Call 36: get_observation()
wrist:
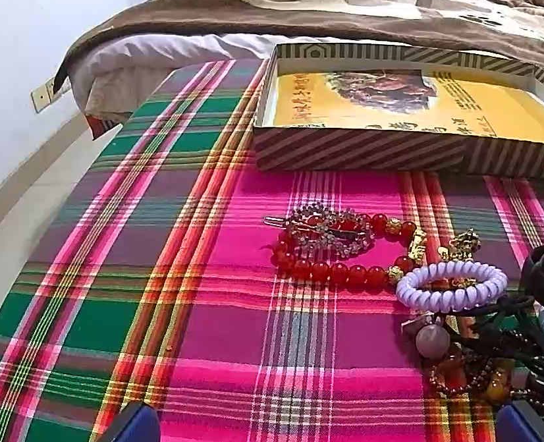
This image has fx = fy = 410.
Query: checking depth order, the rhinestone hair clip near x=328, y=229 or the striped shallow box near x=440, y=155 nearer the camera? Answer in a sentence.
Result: The rhinestone hair clip is the nearer one.
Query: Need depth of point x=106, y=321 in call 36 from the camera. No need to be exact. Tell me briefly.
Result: Close to 20 cm.
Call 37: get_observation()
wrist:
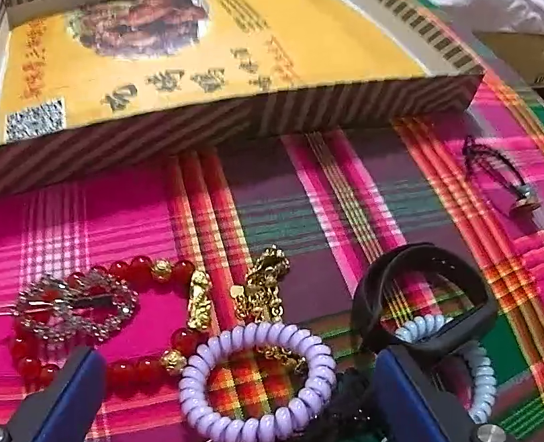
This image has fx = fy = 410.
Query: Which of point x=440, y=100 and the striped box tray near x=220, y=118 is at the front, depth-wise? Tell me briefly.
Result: Going with the striped box tray near x=220, y=118.
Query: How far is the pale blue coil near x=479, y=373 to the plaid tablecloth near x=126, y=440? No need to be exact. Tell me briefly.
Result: roughly 14 cm
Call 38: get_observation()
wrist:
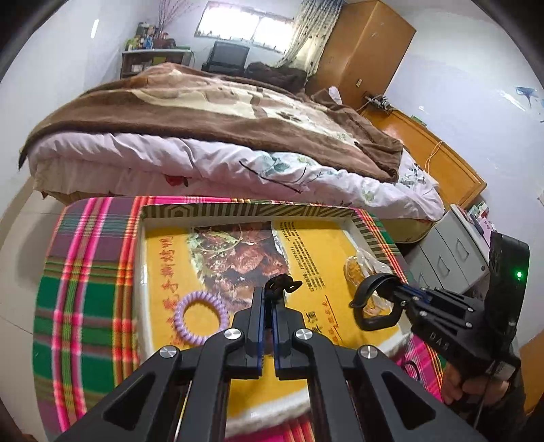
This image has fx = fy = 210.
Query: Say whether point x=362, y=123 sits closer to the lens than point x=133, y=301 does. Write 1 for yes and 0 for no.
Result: 0
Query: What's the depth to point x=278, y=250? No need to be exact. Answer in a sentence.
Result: I'd say 27 cm.
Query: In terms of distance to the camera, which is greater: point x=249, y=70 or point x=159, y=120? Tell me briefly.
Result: point x=249, y=70
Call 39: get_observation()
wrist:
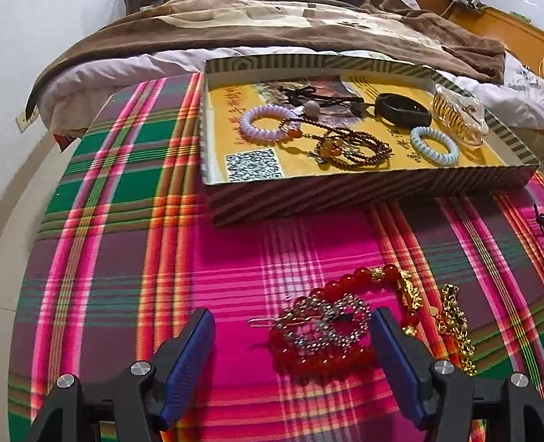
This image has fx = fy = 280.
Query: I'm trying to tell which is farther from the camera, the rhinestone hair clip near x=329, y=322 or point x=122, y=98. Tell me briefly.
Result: Farther: point x=122, y=98
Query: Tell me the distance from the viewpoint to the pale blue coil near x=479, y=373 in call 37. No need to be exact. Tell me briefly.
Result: Depth: 15 cm.
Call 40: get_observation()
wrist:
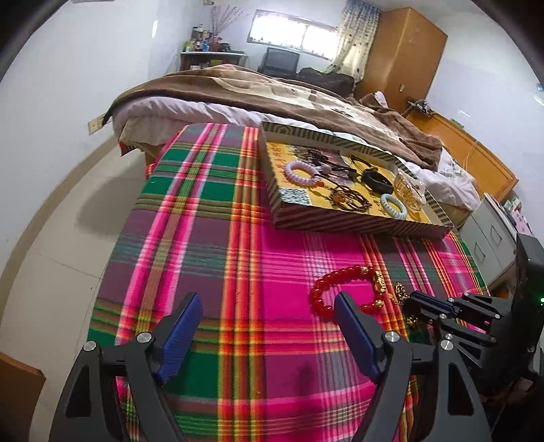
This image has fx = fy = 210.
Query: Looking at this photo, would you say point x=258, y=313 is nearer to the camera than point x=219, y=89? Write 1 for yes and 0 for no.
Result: 1
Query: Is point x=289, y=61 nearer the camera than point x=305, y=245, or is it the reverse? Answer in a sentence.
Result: That would be point x=305, y=245.
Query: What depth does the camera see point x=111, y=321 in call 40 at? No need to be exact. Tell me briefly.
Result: Depth: 11 cm.
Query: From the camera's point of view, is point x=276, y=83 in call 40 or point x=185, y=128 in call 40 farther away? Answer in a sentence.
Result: Point x=276, y=83 in call 40 is the more distant one.
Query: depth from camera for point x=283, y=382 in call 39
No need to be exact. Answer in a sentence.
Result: It's roughly 11 cm from the lens.
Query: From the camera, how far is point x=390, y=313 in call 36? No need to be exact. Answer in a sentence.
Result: It's roughly 19 cm from the lens.
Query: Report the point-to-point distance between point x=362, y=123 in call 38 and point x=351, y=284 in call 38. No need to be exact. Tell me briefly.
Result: ~153 cm
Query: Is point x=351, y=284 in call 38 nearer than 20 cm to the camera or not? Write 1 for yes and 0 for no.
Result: 0
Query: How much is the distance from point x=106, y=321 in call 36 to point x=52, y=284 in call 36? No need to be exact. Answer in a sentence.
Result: They're about 6 cm apart.
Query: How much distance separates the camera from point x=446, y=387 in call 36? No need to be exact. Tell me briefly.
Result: Depth: 15 cm.
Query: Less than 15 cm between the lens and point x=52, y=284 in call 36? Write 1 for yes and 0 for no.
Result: 0
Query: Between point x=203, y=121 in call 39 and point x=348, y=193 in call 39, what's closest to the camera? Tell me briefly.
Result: point x=348, y=193 in call 39
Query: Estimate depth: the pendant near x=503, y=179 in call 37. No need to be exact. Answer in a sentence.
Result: It's 24 cm away.
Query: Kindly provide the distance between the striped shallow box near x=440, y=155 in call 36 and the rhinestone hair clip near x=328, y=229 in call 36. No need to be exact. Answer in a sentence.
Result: I'd say 11 cm.
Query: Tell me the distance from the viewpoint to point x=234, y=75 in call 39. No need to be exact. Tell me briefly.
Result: Depth: 31 cm.
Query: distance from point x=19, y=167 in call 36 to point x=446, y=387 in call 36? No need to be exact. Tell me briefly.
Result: Best guess: 157 cm.
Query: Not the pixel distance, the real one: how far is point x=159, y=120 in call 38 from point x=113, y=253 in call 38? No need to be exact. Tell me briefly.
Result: Estimated: 49 cm.
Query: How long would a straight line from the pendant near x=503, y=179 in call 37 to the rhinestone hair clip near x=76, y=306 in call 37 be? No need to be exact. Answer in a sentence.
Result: That's roughly 25 cm.
